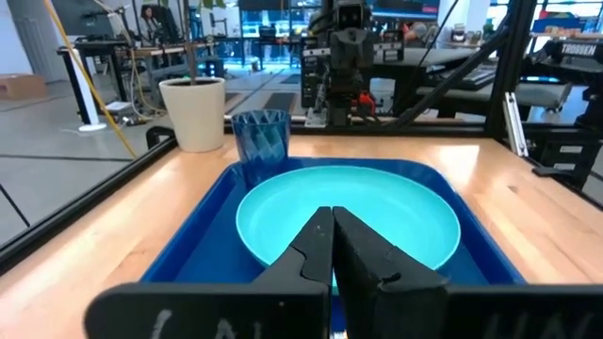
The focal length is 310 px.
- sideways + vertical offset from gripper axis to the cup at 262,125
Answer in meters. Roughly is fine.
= left by 0.07 / down by 0.03
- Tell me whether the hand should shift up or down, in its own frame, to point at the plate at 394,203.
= down
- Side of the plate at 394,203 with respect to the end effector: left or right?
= right
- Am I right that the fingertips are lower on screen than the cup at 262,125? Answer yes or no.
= Yes.
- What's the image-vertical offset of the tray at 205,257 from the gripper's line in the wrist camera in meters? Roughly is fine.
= down by 0.15
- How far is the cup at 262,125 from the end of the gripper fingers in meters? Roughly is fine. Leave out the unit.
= 0.35
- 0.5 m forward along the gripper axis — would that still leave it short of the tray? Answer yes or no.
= No.
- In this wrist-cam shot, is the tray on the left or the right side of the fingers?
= left
